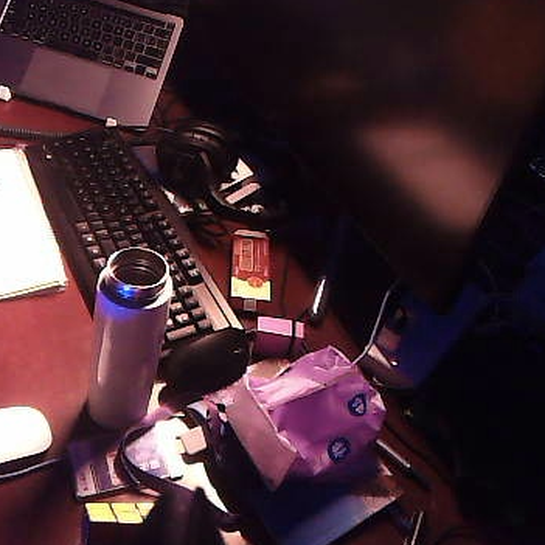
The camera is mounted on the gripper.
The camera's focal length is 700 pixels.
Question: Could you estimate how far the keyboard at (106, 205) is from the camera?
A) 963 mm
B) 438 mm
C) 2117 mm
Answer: A

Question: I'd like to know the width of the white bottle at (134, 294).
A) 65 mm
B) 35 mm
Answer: A

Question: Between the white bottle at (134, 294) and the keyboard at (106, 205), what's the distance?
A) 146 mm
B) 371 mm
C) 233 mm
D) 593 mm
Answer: B

